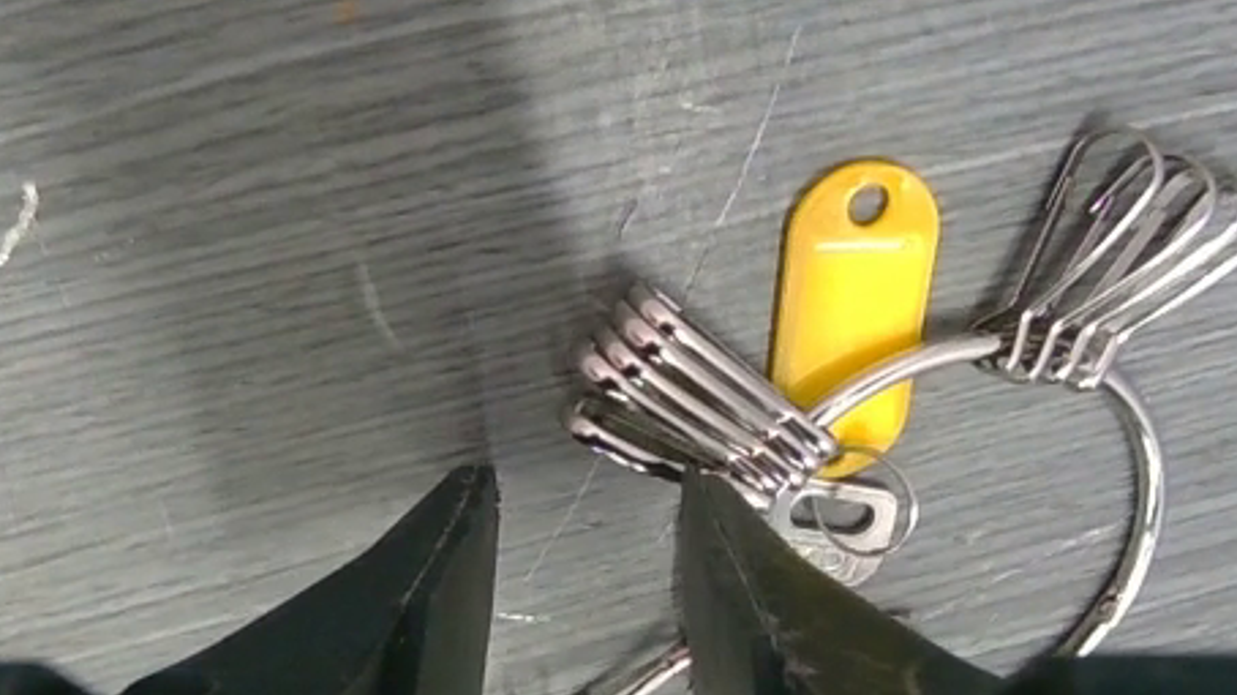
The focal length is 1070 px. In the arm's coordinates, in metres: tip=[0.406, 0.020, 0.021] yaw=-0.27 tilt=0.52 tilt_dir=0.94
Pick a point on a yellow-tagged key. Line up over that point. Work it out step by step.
Yellow-tagged key: pixel (862, 235)
Going straight down, the gripper lands at: (574, 463)
Error right in the picture: about 0.039 m
Error up in the picture: about 0.034 m
Picture right, in the arm's axes = (cos(yaw), sin(yaw)) = (cos(-0.27), sin(-0.27)) = (0.964, -0.267)
Picture up, in the arm's axes = (-sin(yaw), cos(yaw)) = (0.267, 0.964)
Move = error right * picture right + error up * picture up = 0.039 * (0.964, -0.267) + 0.034 * (0.267, 0.964) = (0.047, 0.022) m
Target = tip + move = (0.406, 0.020) + (0.047, 0.022) = (0.453, 0.042) m
Length of the move = sqrt(0.047^2 + 0.022^2) = 0.052 m
Already lined up (within 0.02 m)? 0.052 >= 0.02, so no
